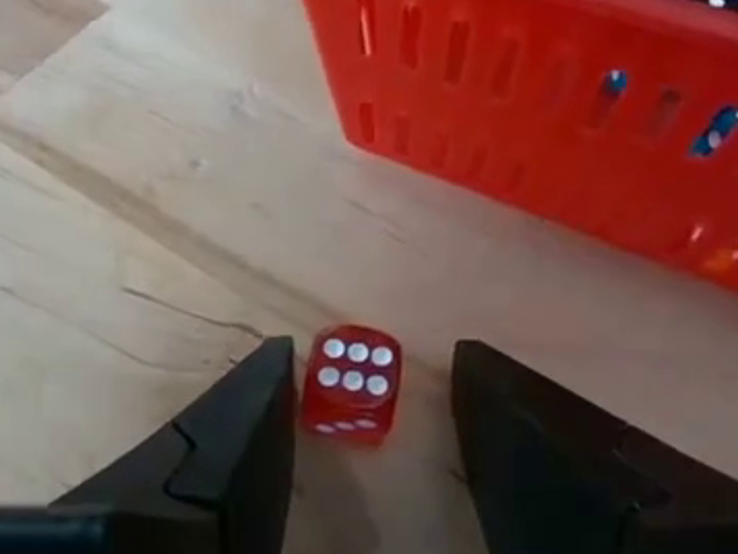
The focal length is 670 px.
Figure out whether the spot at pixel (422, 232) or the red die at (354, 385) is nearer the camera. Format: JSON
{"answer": "red die at (354, 385)"}
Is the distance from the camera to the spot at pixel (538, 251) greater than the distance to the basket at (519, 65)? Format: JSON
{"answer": true}
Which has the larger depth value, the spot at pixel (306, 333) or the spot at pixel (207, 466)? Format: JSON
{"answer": "spot at pixel (306, 333)"}
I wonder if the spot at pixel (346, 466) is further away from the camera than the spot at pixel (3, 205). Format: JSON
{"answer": false}
